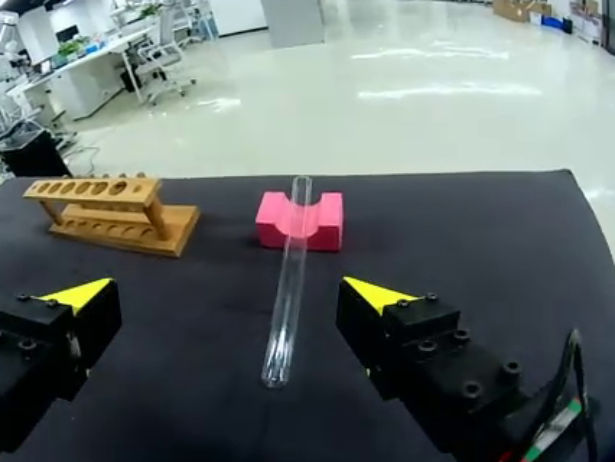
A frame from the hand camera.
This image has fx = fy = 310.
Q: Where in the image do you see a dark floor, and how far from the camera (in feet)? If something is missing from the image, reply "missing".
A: missing
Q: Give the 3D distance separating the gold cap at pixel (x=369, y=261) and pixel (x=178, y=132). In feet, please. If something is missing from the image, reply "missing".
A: missing
Q: Do you see a test tube anywhere?
A: yep
Q: Check whether the camera can see a pink block.
A: yep
